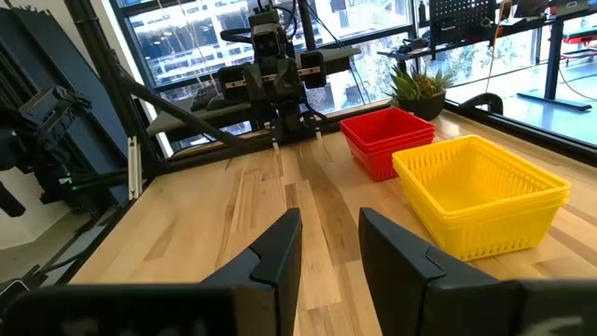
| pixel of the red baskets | x=387, y=140 |
